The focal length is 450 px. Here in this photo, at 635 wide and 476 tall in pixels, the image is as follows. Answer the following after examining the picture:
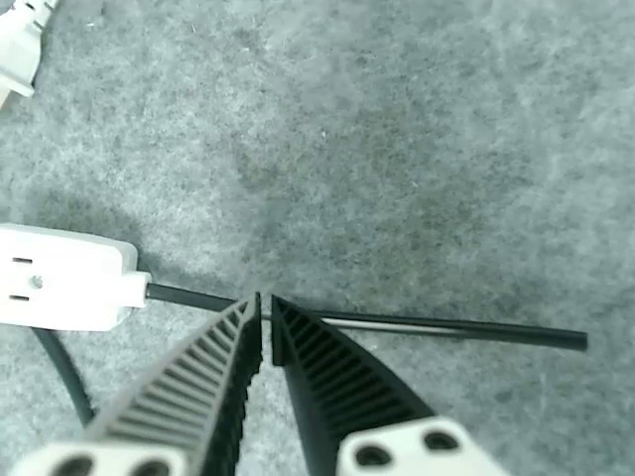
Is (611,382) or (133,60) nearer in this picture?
(611,382)

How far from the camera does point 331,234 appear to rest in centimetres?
14.2

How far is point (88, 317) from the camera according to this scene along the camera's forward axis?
14.3 cm

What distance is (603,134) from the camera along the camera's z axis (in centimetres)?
12.5

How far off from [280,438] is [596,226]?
0.383 ft

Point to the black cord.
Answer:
[446, 328]

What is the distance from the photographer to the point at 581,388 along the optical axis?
0.424 feet

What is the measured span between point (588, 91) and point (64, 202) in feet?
0.566

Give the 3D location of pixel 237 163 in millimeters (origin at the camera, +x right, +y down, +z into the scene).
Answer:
(-26, -25, 148)

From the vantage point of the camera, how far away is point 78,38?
157 millimetres

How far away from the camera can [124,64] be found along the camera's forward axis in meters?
0.154

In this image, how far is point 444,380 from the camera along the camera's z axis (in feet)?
0.450

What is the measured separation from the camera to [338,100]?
140 mm

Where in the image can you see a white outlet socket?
(60, 290)

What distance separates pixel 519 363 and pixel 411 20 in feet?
0.350

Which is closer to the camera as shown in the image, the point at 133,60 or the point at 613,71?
the point at 613,71

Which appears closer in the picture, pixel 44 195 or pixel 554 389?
pixel 554 389

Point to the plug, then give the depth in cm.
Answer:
(20, 51), 14.8 cm

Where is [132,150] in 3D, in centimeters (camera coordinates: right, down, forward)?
(-6.3, -3.0, 15.5)
